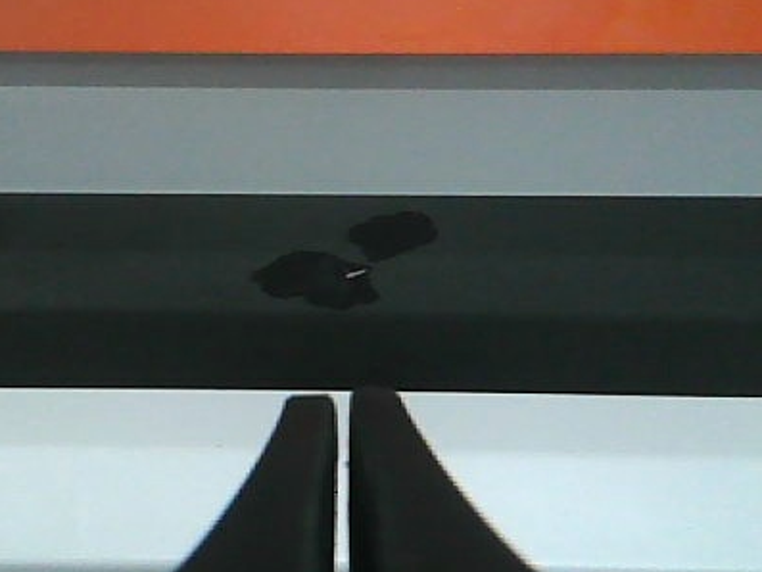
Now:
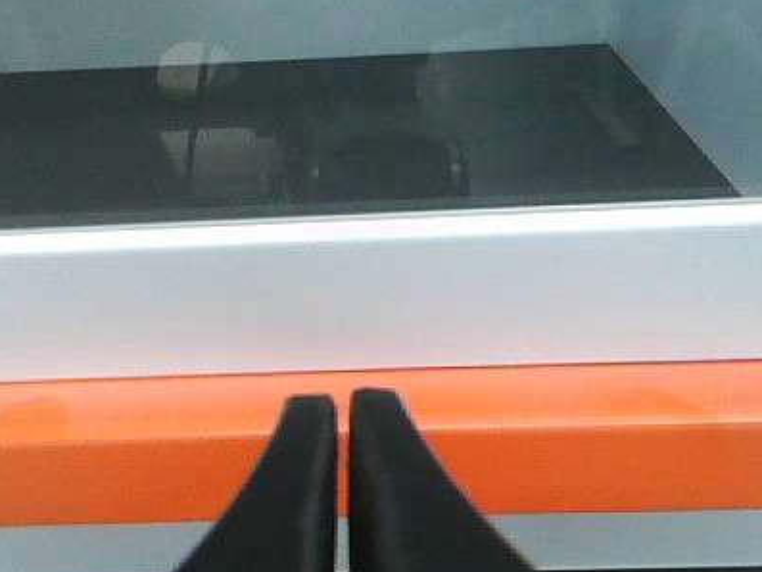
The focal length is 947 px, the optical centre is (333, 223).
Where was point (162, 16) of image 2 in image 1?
out of view
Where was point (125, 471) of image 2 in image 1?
[100, 0]
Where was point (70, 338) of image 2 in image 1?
out of view
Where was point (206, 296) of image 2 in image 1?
out of view
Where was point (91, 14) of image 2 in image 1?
out of view
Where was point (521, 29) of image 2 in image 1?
out of view
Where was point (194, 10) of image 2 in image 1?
out of view
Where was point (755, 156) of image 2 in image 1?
hidden
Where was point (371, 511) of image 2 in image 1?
on the gripper
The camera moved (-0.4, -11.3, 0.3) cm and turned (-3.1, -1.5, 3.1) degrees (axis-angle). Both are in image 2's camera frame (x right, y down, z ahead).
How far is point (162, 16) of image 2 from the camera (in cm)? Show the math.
Match in image 1: out of view, so can't triangulate
Estimated depth: about 92.9 cm
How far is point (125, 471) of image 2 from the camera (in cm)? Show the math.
Match in image 1: (100, 0)
Lens distortion: small
Without the rotation = (100, 0) rotated by (3.1, 1.5, -3.1) degrees = (110, -41)
Parallax in y = -41 - 471 = -512 px
Pixels from centre = -41 - 223 = -264 px
Depth = (focal length * move down - pixels from centre * move ahead) / parallax = (947 * (-11.3) - (-264) * 0.3) / (-512) = (-10701.1 - (-79.2)) / (-512) = -10621.9 / (-512) = 20.7 cm
